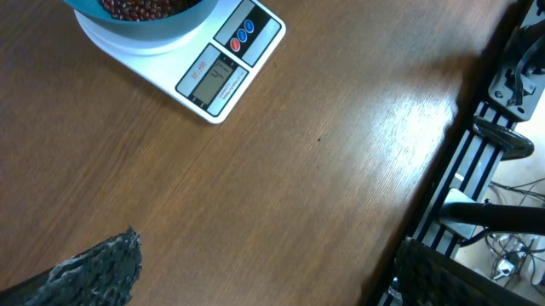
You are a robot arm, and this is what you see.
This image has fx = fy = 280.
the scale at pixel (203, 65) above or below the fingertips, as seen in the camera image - above
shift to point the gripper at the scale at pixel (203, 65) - 78 millimeters to the left; 25 millimeters up
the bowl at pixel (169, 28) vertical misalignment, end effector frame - 64 millimeters up
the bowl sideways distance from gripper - 94 millimeters to the left
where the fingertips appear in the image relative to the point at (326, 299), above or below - above
